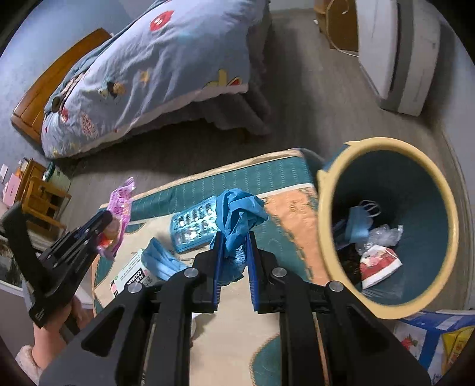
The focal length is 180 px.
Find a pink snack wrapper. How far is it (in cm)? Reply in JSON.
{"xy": [119, 205], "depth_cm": 22.1}
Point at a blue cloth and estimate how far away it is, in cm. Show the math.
Position in the image: (240, 210)
Edge pixels: (240, 189), (244, 268)
Apparent size = √((244 − 240)² + (268 − 189)²) = 79 px
True size ≈ 5.9 cm
Distance = focal length × true size ÷ apparent size = 180 × 5.9 ÷ 79 = 13.4 cm
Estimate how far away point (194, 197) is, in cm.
30.9
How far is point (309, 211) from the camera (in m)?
0.233
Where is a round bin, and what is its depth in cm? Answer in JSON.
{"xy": [388, 172], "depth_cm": 23.7}
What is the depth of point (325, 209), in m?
0.200
